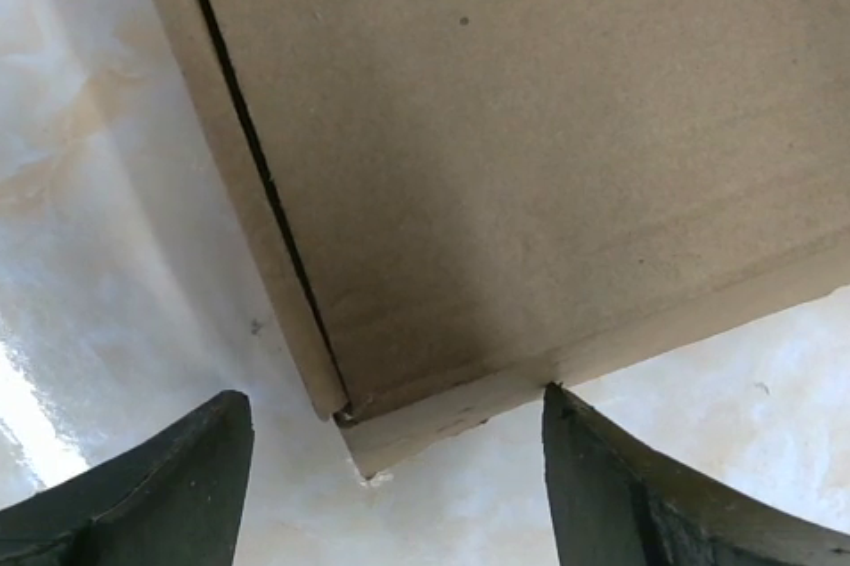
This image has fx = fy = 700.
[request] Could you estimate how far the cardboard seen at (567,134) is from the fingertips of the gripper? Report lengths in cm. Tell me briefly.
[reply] The gap is 7.0 cm.
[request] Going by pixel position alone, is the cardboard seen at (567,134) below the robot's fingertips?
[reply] No.
